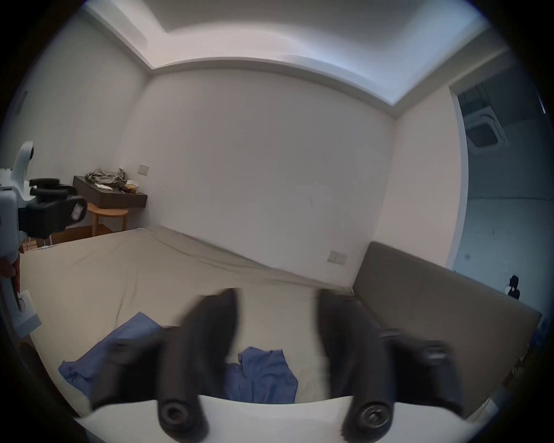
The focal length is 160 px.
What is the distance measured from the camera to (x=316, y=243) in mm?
1396

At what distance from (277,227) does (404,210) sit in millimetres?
1067

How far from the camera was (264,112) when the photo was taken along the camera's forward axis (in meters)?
1.30

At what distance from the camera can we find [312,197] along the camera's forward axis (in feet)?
4.48

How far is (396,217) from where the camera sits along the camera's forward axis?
1.12 m

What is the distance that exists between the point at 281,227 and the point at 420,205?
1119 mm

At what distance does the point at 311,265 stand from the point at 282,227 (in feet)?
1.41

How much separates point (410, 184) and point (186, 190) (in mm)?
1957

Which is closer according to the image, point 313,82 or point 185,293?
point 185,293

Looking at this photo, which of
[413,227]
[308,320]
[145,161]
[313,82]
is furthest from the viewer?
[145,161]

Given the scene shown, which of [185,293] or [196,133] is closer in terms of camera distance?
[185,293]

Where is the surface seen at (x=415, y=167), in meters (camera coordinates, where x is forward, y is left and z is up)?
(0.950, -1.105, 0.428)

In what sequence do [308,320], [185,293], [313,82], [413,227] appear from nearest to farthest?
1. [185,293]
2. [308,320]
3. [413,227]
4. [313,82]

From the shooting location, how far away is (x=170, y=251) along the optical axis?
100.0 cm

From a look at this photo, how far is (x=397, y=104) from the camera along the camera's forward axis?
3.463 ft

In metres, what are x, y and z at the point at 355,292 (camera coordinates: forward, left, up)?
(1.278, -0.700, -0.636)

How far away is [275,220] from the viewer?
1.39 meters

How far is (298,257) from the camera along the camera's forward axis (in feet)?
4.62

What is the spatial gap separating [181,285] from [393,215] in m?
1.59

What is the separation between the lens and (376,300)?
3.143 feet

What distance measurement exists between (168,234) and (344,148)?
1.77 metres

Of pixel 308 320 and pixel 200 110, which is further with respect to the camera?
pixel 200 110

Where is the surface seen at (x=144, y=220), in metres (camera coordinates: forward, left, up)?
(1.413, 1.458, 0.014)
